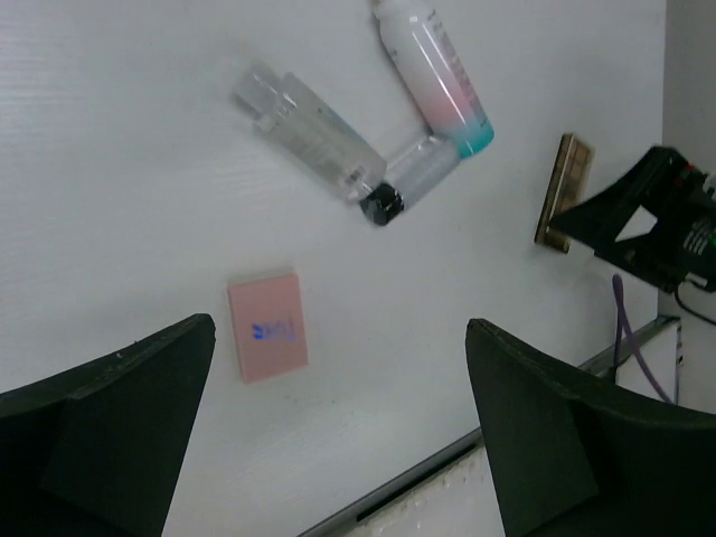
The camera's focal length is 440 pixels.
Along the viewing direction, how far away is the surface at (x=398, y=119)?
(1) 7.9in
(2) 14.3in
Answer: (2) 14.3in
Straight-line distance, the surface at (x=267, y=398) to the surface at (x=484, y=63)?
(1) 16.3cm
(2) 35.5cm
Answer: (2) 35.5cm
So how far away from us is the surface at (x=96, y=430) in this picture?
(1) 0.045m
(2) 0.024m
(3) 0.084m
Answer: (3) 0.084m
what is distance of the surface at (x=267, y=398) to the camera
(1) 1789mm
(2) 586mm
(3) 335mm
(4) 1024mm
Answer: (3) 335mm
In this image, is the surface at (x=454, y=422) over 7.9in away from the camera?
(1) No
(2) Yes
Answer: (2) Yes
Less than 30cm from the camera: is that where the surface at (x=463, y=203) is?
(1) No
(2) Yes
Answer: (1) No
